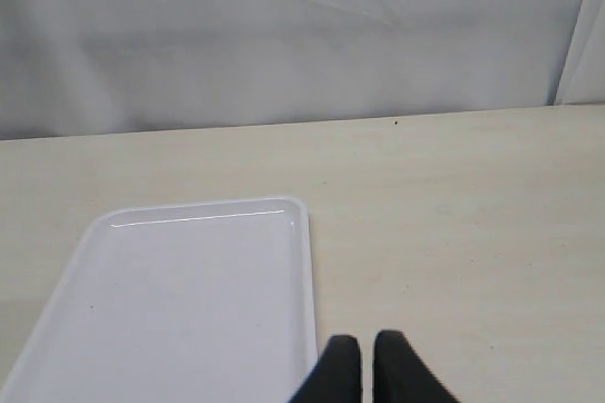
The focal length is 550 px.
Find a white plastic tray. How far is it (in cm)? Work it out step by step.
Position in the image: (173, 334)
Edges: (30, 337), (313, 314)
Apparent size = √((313 - 30)² + (337 - 314)²) = 284 px
Physical size ≈ 19.6 cm
Distance = focal length × physical size / apparent size = 550 × 19.6 / 284 = 38.0 cm
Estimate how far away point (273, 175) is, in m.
0.58
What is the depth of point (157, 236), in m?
0.49
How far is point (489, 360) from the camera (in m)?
0.36
